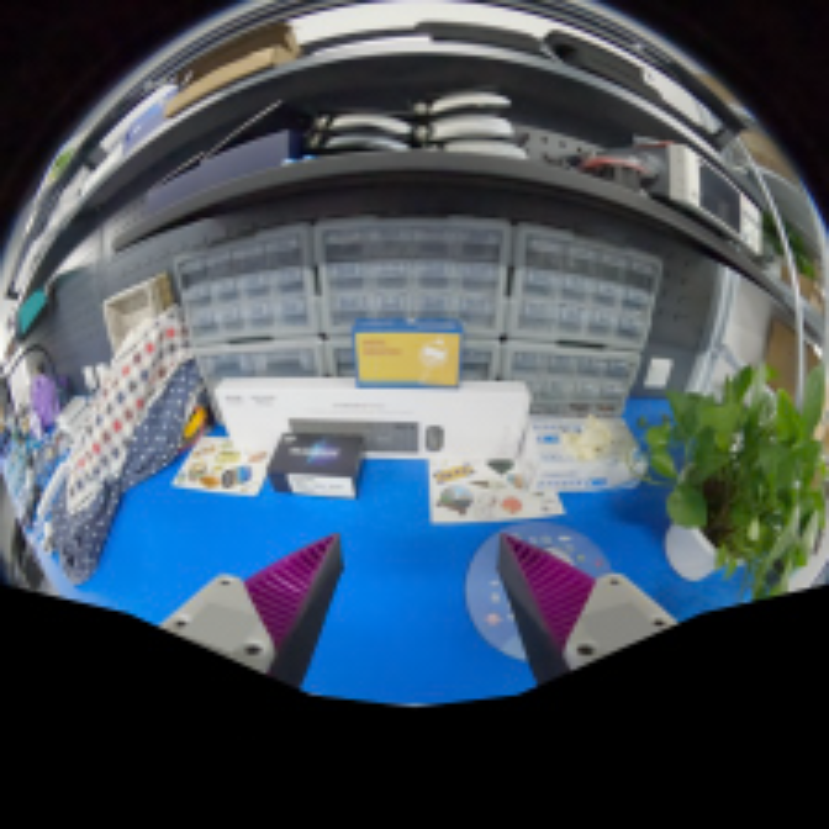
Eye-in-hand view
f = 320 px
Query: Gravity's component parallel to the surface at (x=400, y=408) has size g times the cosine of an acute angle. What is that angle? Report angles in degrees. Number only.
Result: 2
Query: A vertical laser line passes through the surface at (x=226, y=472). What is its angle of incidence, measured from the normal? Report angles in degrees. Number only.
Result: 0
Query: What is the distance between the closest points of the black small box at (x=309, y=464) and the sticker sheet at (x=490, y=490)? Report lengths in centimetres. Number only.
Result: 10.8
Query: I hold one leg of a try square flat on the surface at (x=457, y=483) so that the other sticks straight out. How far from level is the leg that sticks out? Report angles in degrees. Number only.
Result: 89
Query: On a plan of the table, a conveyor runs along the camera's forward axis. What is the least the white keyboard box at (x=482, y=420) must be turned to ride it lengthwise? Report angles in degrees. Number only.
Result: 88
